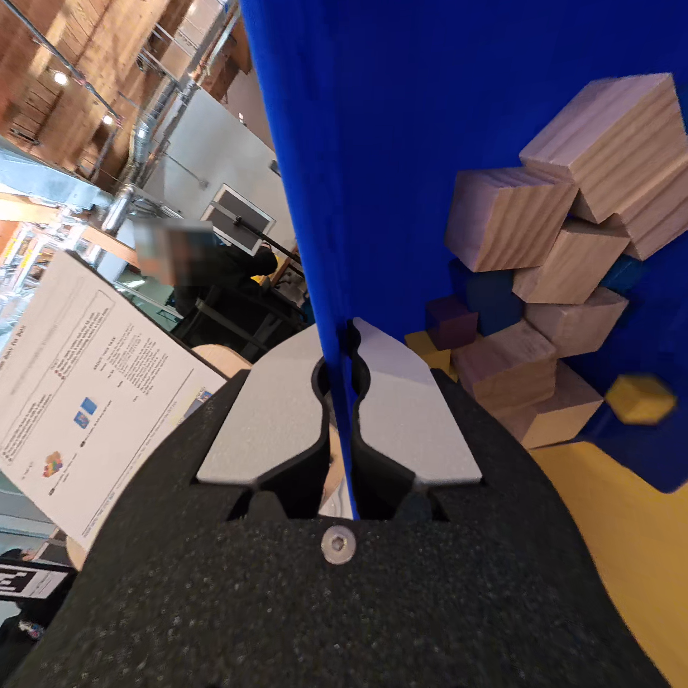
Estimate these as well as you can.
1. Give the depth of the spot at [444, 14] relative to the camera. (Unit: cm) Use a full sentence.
The range from the camera to the spot at [444, 14] is 11.3 cm.
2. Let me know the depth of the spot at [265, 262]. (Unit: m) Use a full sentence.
In this image, the depth of the spot at [265, 262] is roughly 1.778 m.
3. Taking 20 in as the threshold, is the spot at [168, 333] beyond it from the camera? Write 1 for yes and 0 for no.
0
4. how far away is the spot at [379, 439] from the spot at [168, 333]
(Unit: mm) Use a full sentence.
As the crow flies, the spot at [168, 333] to the spot at [379, 439] is 348 mm.
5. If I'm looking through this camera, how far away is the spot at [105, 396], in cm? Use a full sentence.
The estimated depth of the spot at [105, 396] from the camera is 35.2 cm.
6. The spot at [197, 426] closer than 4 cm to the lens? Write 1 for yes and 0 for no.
0
